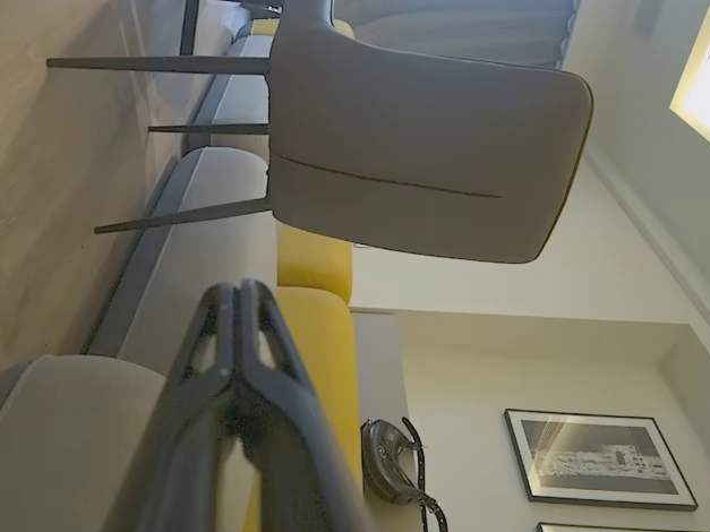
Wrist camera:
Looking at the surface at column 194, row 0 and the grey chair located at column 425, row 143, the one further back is the surface at column 194, row 0.
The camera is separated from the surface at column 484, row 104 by 0.96 meters.
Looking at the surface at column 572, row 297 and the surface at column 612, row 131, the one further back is the surface at column 612, row 131.
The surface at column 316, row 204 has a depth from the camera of 1.14 meters.
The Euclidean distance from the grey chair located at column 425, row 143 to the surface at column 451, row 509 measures 2.01 meters.
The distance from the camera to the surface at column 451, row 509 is 2.55 meters.
